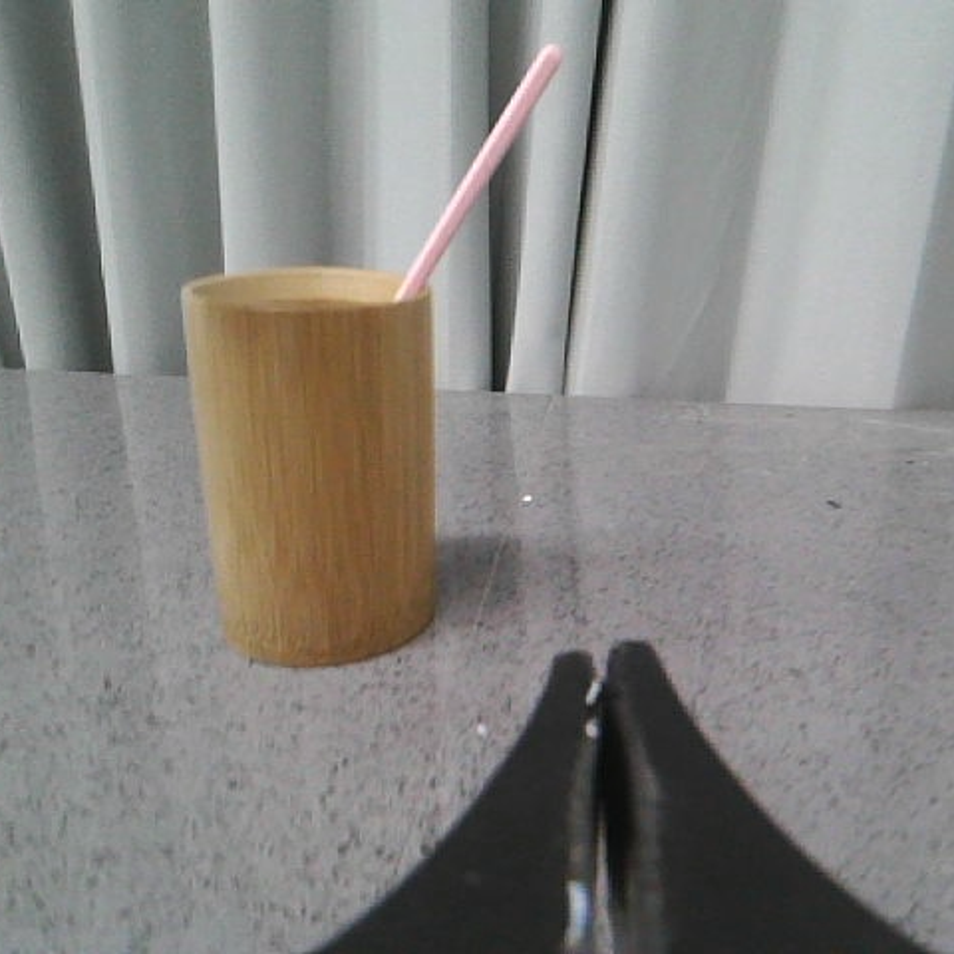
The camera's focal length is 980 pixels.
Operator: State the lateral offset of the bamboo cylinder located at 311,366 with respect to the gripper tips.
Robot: About 9.7 centimeters to the left.
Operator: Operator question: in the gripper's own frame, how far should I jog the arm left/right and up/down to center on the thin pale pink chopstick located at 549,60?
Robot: Move the gripper 2.3 centimeters to the left and 7.9 centimeters up.
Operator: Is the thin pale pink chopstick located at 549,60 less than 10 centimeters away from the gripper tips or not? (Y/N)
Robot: N
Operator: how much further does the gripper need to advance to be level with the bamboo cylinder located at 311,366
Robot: Something like 20.3 centimeters.
